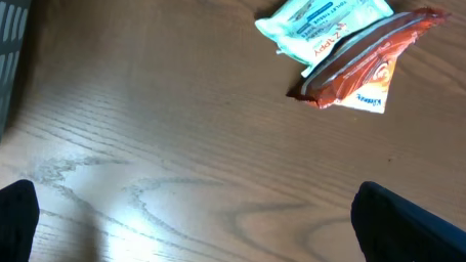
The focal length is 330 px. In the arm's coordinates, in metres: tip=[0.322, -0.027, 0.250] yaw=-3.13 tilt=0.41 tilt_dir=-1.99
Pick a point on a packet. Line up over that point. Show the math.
Packet: pixel (337, 4)
Going straight down, the gripper lands at: (148, 93)
Offset right in the image ≈ 0.190 m
Offset up in the image ≈ 0.094 m
Image right, in the arm's axes = (cos(yaw), sin(yaw)) = (cos(-3.13), sin(-3.13)) = (-1.000, -0.012)
Image up, in the arm's axes = (-sin(yaw), cos(yaw)) = (0.012, -1.000)
Move = offset right · image right + offset up · image up = 0.190 · (-1.000, -0.012) + 0.094 · (0.012, -1.000) = (-0.189, -0.096) m
Target = tip + move = (0.322, -0.027) + (-0.189, -0.096) = (0.133, -0.123) m
Distance to move = √((-0.189)² + (-0.096)²) = 0.212 m
Lined up already (within 0.02 m)? 0.212 ≥ 0.02, so no
